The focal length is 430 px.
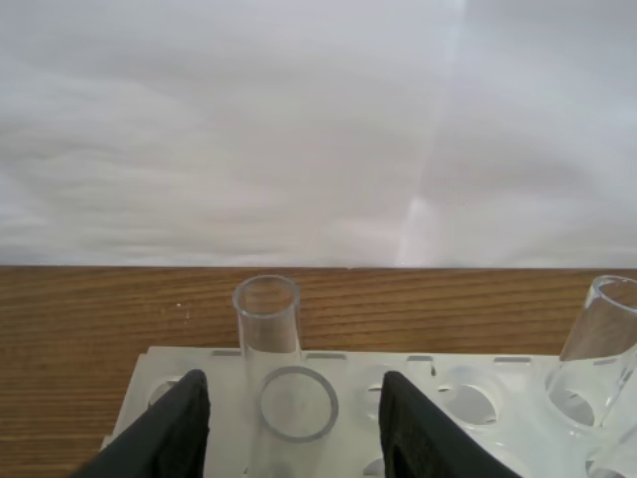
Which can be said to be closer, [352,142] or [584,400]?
[584,400]

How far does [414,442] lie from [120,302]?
25.9 cm

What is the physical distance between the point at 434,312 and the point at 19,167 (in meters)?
0.280

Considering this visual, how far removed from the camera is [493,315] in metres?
0.289

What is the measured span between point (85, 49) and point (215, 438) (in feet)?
0.670

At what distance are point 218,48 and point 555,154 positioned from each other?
0.691ft

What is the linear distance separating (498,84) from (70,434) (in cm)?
29.3

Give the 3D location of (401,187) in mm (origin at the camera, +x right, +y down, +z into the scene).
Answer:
(53, -33, 282)

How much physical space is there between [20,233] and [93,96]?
123 millimetres

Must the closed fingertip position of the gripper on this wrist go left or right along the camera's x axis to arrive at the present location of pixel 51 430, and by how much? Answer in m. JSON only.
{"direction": "left", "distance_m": 0.129}

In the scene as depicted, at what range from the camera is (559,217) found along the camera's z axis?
304 millimetres

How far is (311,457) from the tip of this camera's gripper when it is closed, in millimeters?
39

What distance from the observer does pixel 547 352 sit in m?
0.267

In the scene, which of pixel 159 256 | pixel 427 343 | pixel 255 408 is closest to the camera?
pixel 255 408

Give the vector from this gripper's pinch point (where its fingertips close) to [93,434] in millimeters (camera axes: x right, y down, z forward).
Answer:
(-107, 63, 111)

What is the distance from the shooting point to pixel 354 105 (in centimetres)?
24.7

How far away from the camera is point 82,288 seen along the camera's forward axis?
0.285m

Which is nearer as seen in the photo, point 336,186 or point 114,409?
point 114,409

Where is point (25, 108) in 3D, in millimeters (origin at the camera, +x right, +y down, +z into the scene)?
(-166, -74, 232)

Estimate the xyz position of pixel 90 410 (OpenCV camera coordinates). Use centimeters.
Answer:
(-12.0, 9.0, 21.7)

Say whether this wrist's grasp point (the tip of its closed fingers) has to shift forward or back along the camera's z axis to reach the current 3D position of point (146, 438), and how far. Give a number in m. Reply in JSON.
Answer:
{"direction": "back", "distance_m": 0.030}

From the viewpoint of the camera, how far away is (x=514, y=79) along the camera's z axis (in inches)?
9.61

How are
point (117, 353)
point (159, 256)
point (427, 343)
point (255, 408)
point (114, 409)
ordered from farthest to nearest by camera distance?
point (159, 256)
point (427, 343)
point (117, 353)
point (114, 409)
point (255, 408)

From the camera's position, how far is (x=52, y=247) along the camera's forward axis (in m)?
0.293

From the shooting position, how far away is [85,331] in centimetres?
25.8

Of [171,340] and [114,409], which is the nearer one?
[114,409]

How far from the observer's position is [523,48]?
23.5 centimetres
